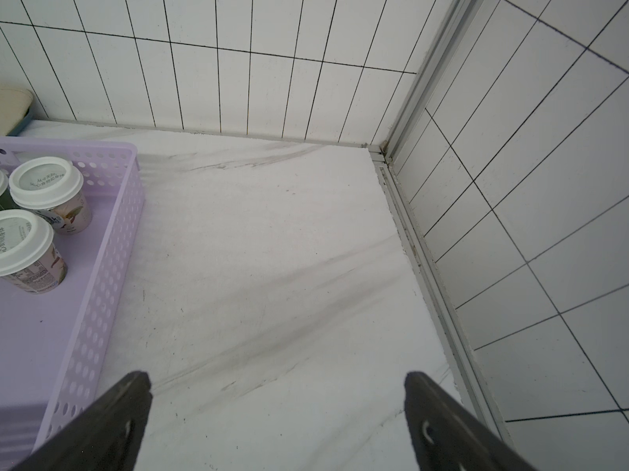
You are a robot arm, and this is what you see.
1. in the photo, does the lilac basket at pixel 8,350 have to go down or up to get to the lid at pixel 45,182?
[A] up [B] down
[A] up
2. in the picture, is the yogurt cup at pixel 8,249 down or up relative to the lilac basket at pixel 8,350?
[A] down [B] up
[B] up
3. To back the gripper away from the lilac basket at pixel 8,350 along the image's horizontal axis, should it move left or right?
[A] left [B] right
[B] right
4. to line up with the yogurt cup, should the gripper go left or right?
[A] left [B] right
[A] left
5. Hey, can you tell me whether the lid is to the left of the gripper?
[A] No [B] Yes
[B] Yes
